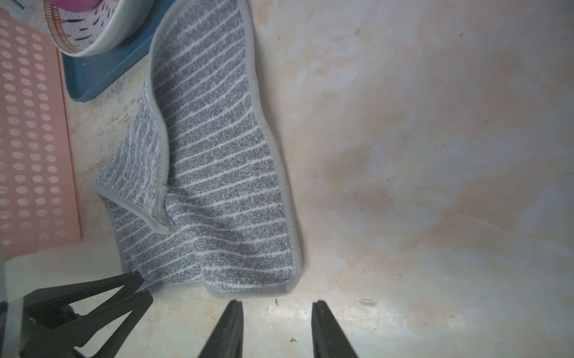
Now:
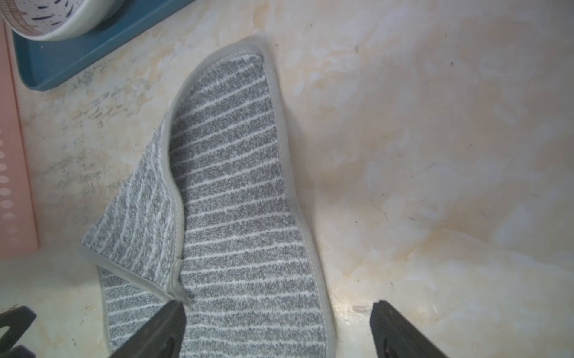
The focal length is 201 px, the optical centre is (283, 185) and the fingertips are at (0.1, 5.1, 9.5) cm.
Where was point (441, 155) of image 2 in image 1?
[451, 135]
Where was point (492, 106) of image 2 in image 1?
[508, 78]
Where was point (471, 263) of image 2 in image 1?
[488, 252]
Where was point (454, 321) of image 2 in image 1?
[471, 318]
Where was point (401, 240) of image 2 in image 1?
[409, 228]
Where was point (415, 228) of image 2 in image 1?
[424, 214]
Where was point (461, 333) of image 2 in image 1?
[480, 332]
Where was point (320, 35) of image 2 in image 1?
[321, 22]
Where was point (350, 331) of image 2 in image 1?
[356, 324]
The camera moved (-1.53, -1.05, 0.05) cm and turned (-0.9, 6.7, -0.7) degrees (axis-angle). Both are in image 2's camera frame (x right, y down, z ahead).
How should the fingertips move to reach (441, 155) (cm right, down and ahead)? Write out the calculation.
Same point in image 1: (451, 135)
Lens distortion: small
Corrected for the turn = (451, 135) rotated by (0.9, -6.7, 0.7) degrees = (416, 138)
Shift in x = 416 - 441 = -25 px
Pixels from centre = 416 - 283 = 133 px
Depth = (focal length × move right - pixels from centre × move ahead) / shift = (201 × (-1.53) - 133 × 0.05) / (-25) = (-307.53 - 6.65) / (-25) = -314.18 / (-25) = 12.6 cm
Right of the camera = (x - centre x) × depth / focal length = (441 - 283) × 12.6 / 201 = 9.9 cm
Down from the camera = (y - centre y) × depth / focal length = (155 - 185) × 12.6 / 201 = -1.9 cm
From the fingertips = (right, down, depth) - fingertips = (9.9, -1.9, 12.6) - (0.1, 5.1, 9.5) = (9.8, -7.0, 3.1) cm
Would closing now pinch that exact spot? no
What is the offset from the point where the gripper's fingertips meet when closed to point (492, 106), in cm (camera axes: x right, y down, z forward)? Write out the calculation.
Same point in image 1: (508, 78)
Lens distortion: small
Corrected for the turn = (508, 78) rotated by (0.9, -6.7, 0.7) degrees = (464, 88)
Shift in x = 464 - 492 = -28 px
Pixels from centre = 464 - 283 = 181 px
Depth = (focal length × move right - pixels from centre × move ahead) / shift = (201 × (-1.53) - 181 × 0.05) / (-28) = (-307.53 - 9.05) / (-28) = -316.58 / (-28) = 11.3 cm
Right of the camera ≈ 11.7 cm
Down from the camera ≈ -4.2 cm
From the fingertips = (right, down, depth) - fingertips = (11.7, -4.2, 11.3) - (0.1, 5.1, 9.5) = (11.6, -9.3, 1.8) cm
Would closing now pinch that exact spot? no
